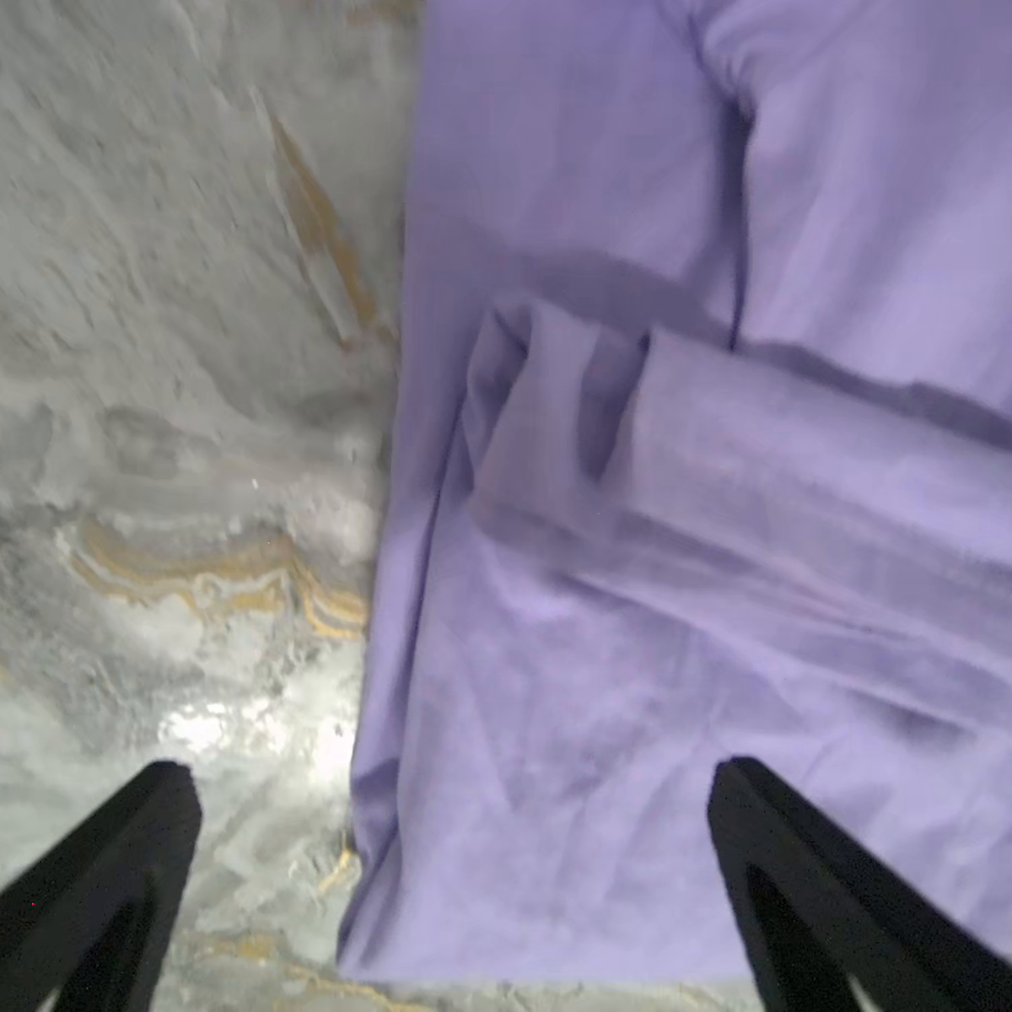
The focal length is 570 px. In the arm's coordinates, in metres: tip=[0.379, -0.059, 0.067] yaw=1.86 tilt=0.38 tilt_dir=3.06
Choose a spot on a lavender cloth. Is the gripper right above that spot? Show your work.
Lavender cloth: pixel (807, 542)
Spot straight below the gripper: (429, 665)
Offset right in the picture ≈ 0.085 m
Offset up in the picture ≈ 0.031 m
Picture right, in the arm's axes = (cos(yaw), sin(yaw)) = (cos(1.86), sin(1.86)) = (-0.285, 0.958)
Picture up, in the arm's axes = (-sin(yaw), cos(yaw)) = (-0.958, -0.285)
Move = offset right × picture right + offset up × picture up = 0.085 × (-0.285, 0.958) + 0.031 × (-0.958, -0.285) = (-0.054, 0.073) m
Goal = tip + move = (0.379, -0.059) + (-0.054, 0.073) = (0.325, 0.014) m
Length of the move = √((-0.054)² + 0.073²) = 0.091 m
Lined up (within 0.02 m)? 0.091 ≥ 0.02, so no
